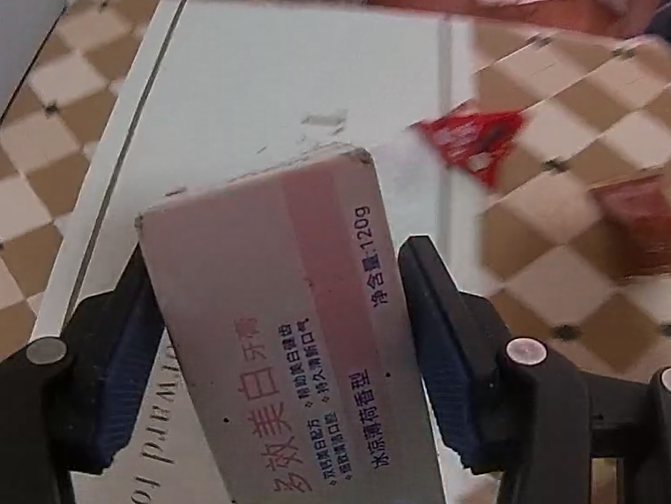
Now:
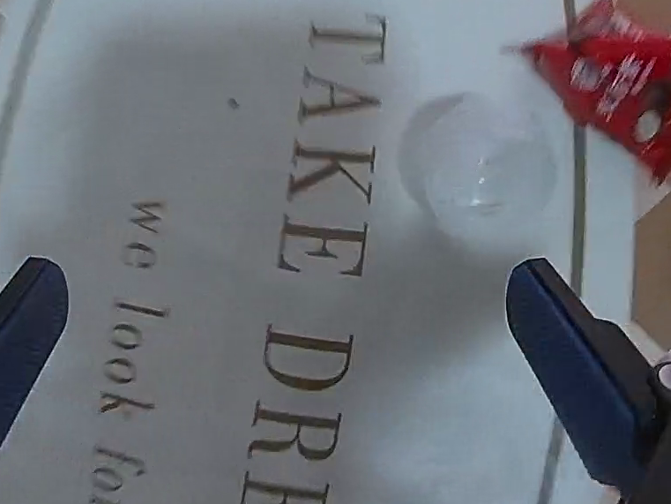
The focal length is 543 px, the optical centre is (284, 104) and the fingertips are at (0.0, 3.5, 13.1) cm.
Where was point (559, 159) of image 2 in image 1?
[433, 182]
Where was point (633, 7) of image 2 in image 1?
[485, 105]
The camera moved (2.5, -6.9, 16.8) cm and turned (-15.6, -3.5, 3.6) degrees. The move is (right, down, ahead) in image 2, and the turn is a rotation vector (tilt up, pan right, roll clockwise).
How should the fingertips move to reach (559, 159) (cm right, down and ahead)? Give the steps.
Same point in image 1: (433, 182)
Lens distortion: significant, but it mostly cancels in the depth
Corrected for the turn = (433, 182) rotated by (15.6, 3.5, -3.6) degrees = (470, 23)
Parallax in y = 23 - 159 = -136 px
Pixels from centre = 23 - 104 = -81 px
Depth = (focal length · move down - pixels from centre · move ahead) / parallax = (543 · (-6.9) - (-81) · 16.8) / (-136) = (-3746.7 - (-1360.8)) / (-136) = -2385.9 / (-136) = 17.5 cm
Right of the camera ≈ 9.7 cm
Down from the camera ≈ 2.0 cm
From the fingertips = (right, down, depth) - fingertips = (9.7, 2.0, 17.5) - (0.0, 3.5, 13.1) = (9.7, -1.5, 4.4) cm
Between the fingers? no
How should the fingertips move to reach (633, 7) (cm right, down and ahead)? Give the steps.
Same point in image 1: (485, 105)
Lens distortion: too large to triangulate
Depth by eye ≈ 18.4 cm
Right of the camera ≈ 14.1 cm
Down from the camera ≈ -3.9 cm
From the fingertips = (right, down, depth) - fingertips = (14.1, -3.9, 18.4) - (0.0, 3.5, 13.1) = (14.1, -7.4, 5.3) cm
Between the fingers? no
